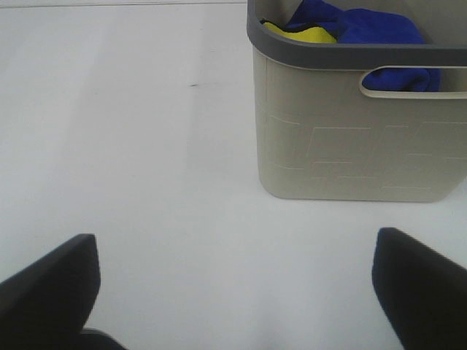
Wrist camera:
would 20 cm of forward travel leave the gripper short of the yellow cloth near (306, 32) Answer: yep
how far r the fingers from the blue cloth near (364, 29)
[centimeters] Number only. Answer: 41.6
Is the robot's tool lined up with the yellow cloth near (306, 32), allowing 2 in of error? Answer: nope
